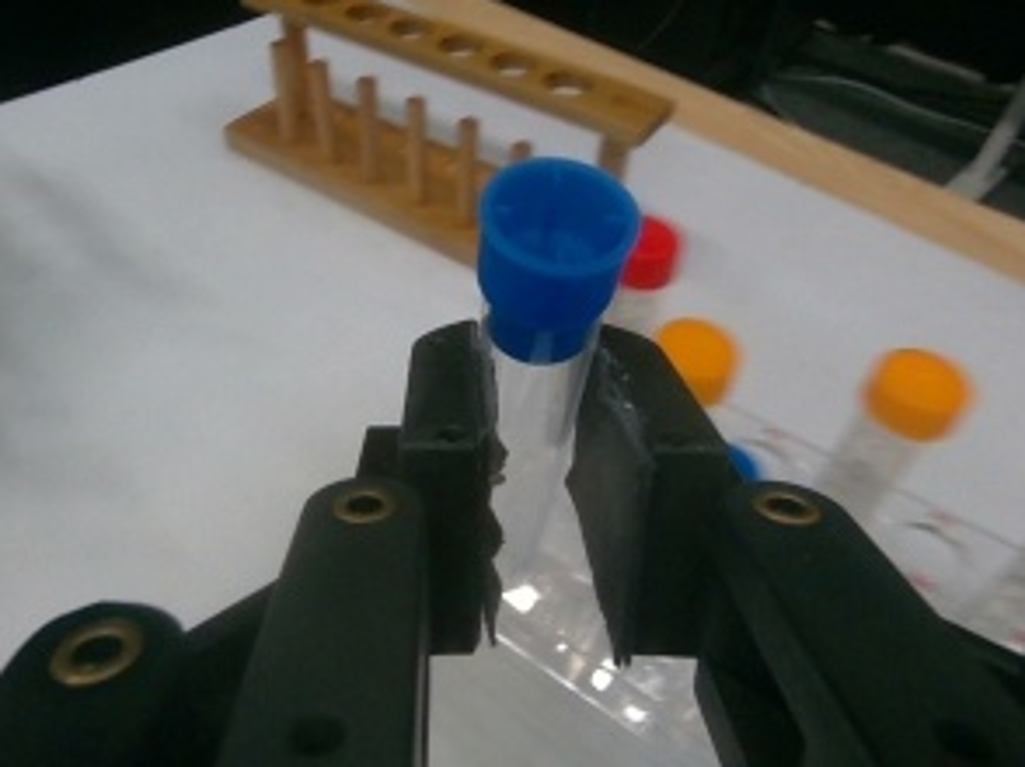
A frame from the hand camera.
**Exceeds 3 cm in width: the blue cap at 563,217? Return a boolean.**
false

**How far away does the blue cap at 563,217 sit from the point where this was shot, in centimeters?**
Maybe 7.0 cm.

